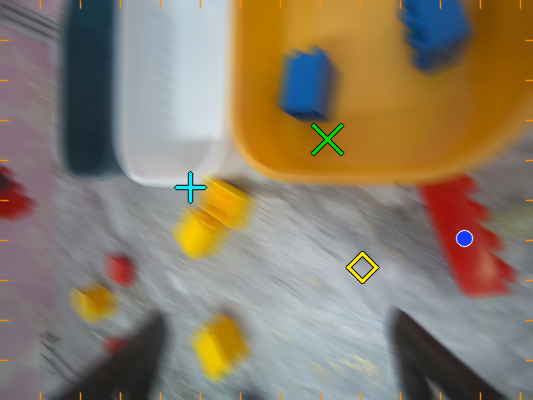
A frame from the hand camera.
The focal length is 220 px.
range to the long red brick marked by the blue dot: 12.1 centimeters
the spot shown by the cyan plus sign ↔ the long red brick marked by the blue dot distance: 27.0 centimeters
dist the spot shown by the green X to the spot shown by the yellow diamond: 10.3 centimeters
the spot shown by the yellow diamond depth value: 17.9 centimeters
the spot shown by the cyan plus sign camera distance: 29.1 centimeters
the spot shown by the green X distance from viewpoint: 18.7 centimeters
